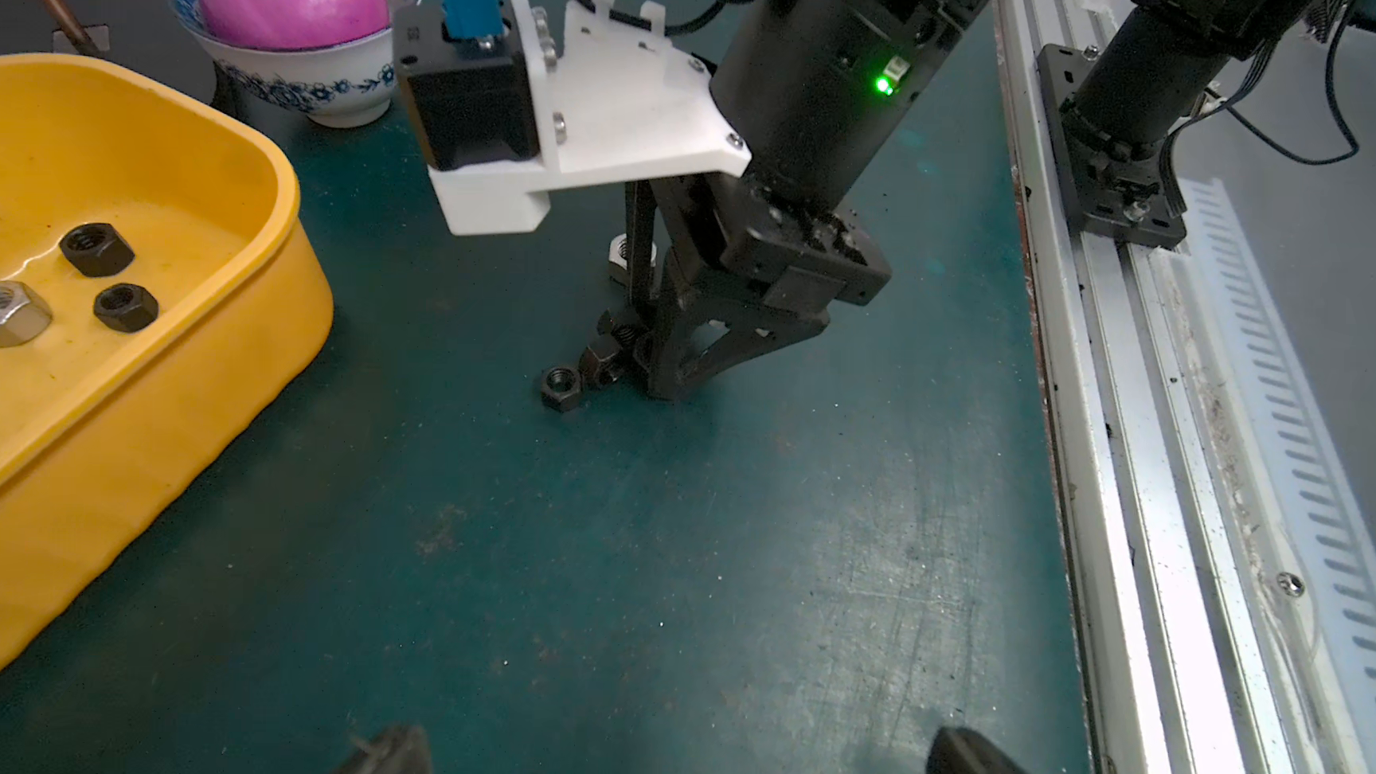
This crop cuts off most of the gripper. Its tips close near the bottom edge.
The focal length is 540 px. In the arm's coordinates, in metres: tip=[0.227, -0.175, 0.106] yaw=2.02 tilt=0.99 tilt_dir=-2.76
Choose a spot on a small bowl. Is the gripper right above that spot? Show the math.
Small bowl: at (334, 84)
Where the gripper would land: (652, 770)
Offset right in the picture ≈ -0.165 m
Offset up in the picture ≈ 0.276 m
Picture right, in the arm's axes = (cos(yaw), sin(yaw)) = (cos(2.02), sin(2.02)) = (-0.434, 0.901)
Picture up, in the arm's axes = (-sin(yaw), cos(yaw)) = (-0.901, -0.434)
Move = offset right × picture right + offset up × picture up = -0.165 × (-0.434, 0.901) + 0.276 × (-0.901, -0.434) = (-0.177, -0.268) m
Target = tip + move = (0.227, -0.175) + (-0.177, -0.268) = (0.050, -0.443) m
Distance to move = √((-0.177)² + (-0.268)²) = 0.321 m
Lined up (within 0.02 m)? 0.321 ≥ 0.02, so no
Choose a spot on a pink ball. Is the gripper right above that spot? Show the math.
Pink ball: at (307, 30)
Where the gripper would land: (652, 770)
Offset right in the picture ≈ -0.165 m
Offset up in the picture ≈ 0.273 m
Picture right, in the arm's axes = (cos(yaw), sin(yaw)) = (cos(2.02), sin(2.02)) = (-0.434, 0.901)
Picture up, in the arm's axes = (-sin(yaw), cos(yaw)) = (-0.901, -0.434)
Move = offset right × picture right + offset up × picture up = -0.165 × (-0.434, 0.901) + 0.273 × (-0.901, -0.434) = (-0.174, -0.267) m
Target = tip + move = (0.227, -0.175) + (-0.174, -0.267) = (0.053, -0.442) m
Distance to move = √((-0.174)² + (-0.267)²) = 0.319 m
Lined up (within 0.02 m)? 0.319 ≥ 0.02, so no
